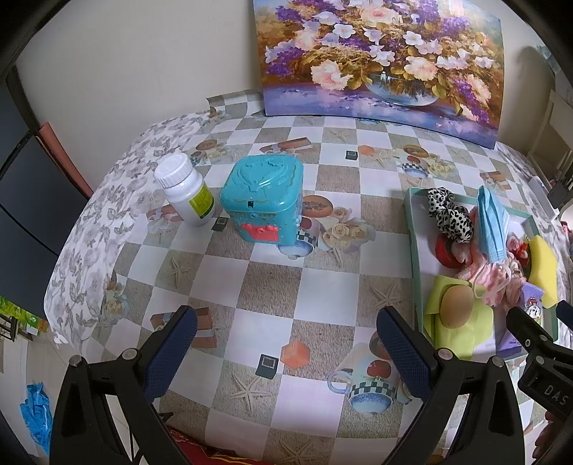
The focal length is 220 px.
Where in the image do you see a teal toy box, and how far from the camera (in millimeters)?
(263, 199), 202 millimeters

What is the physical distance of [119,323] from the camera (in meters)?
0.246

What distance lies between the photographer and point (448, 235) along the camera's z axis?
21.0 cm

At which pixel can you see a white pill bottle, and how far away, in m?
[186, 190], 0.253 m

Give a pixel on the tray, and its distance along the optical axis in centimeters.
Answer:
(412,229), 23.0 centimeters

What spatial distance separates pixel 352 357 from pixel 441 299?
11.1 centimetres

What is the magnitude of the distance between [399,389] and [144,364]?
228 mm

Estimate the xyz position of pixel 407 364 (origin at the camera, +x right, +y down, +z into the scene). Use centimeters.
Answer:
(5.1, 4.9, 7.1)

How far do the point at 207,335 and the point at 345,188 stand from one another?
0.893 ft

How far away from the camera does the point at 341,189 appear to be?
0.308 metres

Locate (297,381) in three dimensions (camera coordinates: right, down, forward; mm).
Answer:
(12, 137, 192)

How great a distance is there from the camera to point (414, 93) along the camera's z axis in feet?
1.062

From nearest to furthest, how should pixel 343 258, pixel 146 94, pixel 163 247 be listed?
pixel 343 258
pixel 163 247
pixel 146 94

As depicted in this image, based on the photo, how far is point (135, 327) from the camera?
0.789 feet

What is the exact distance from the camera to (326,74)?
1.159 ft

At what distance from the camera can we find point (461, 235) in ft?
0.597

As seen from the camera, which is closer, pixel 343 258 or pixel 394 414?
pixel 394 414

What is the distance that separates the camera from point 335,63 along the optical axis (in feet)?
1.085

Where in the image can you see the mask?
(492, 222)

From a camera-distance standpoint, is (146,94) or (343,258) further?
(146,94)

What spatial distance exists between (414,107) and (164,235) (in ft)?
1.823
